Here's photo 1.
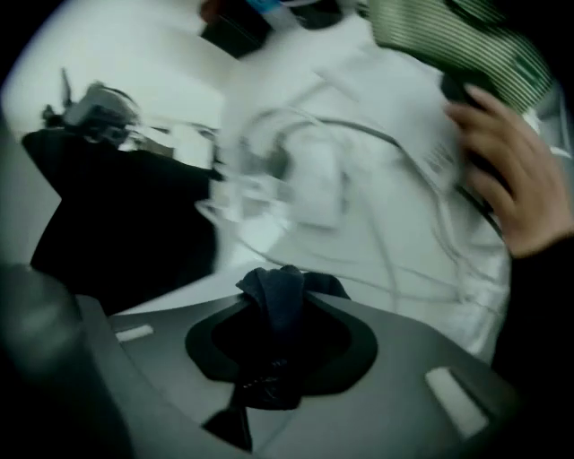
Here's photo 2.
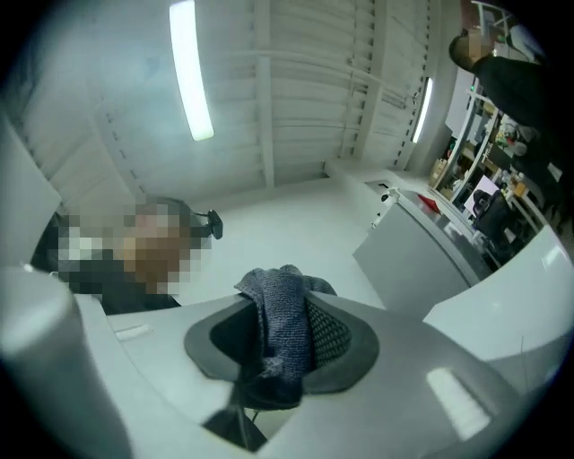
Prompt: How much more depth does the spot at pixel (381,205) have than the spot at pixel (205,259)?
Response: 20.1 cm

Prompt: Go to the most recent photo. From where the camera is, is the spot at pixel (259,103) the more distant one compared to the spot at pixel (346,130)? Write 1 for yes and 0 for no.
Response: 0

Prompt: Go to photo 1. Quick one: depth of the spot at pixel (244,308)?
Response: 7.3 cm

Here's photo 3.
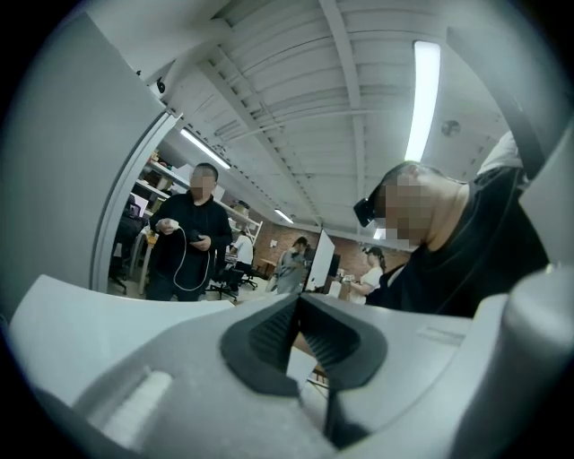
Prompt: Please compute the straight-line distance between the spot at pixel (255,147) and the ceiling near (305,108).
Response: 123.3 cm

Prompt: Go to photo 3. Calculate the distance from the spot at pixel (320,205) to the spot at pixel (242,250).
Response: 242.9 cm

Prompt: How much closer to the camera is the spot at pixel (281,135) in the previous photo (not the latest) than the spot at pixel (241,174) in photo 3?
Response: 194.0 cm

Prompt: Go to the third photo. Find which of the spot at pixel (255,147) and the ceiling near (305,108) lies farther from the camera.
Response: the spot at pixel (255,147)

